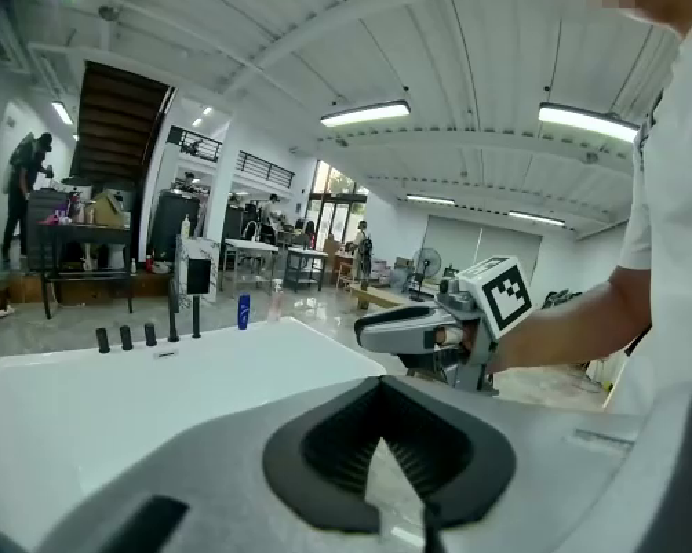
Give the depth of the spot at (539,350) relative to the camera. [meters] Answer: 0.19
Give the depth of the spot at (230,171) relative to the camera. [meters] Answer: 2.63
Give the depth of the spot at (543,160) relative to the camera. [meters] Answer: 1.92
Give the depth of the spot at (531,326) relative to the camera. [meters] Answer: 0.19
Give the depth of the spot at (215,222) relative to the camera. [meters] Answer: 2.64
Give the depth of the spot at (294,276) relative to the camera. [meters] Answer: 4.05
